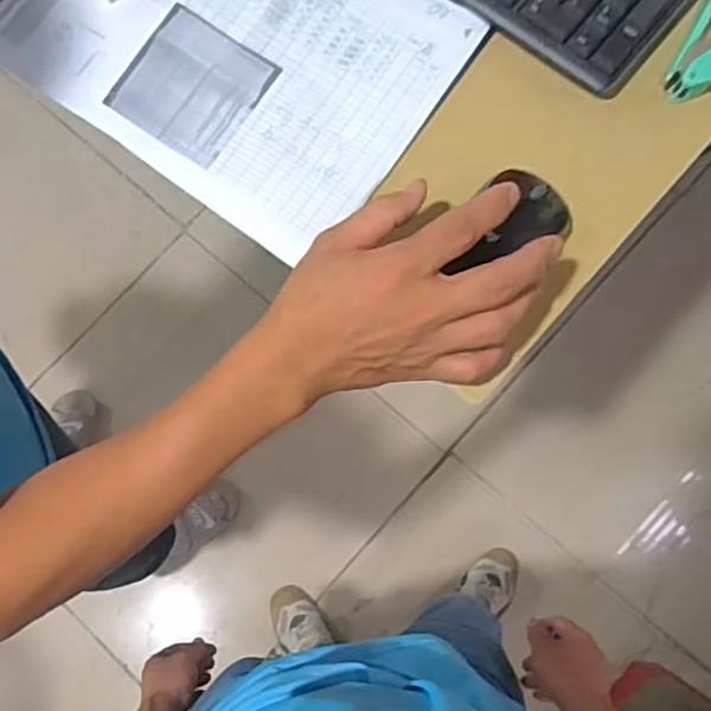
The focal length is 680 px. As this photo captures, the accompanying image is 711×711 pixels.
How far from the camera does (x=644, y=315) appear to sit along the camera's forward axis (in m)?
1.562

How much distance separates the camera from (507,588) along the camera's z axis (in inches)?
54.71

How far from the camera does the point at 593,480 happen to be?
1543mm

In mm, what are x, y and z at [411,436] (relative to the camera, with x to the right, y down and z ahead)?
(111, 183, 1471)

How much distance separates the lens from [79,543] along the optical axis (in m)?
0.359

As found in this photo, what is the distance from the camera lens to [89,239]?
1529 mm

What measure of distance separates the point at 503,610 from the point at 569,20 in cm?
114.8

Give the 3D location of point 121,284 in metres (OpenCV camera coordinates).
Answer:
(-0.536, -0.153, 1.512)

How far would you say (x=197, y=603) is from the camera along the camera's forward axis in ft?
4.479

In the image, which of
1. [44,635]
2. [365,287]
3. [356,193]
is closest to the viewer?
[365,287]

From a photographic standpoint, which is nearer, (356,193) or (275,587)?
(356,193)

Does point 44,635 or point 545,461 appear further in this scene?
point 545,461

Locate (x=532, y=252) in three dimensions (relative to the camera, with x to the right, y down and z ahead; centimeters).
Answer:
(9.2, -5.2, 39.9)

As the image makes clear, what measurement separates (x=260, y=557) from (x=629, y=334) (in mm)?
909

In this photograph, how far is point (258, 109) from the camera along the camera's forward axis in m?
0.490

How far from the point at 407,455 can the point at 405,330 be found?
1104 mm

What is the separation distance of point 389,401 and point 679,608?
74.8cm

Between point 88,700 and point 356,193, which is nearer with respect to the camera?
point 356,193

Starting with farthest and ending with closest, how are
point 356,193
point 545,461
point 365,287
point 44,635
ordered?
point 545,461, point 44,635, point 356,193, point 365,287

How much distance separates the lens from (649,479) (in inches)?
61.77

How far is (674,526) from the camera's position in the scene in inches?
61.05

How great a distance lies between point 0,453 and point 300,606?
888mm

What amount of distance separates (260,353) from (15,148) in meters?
1.541
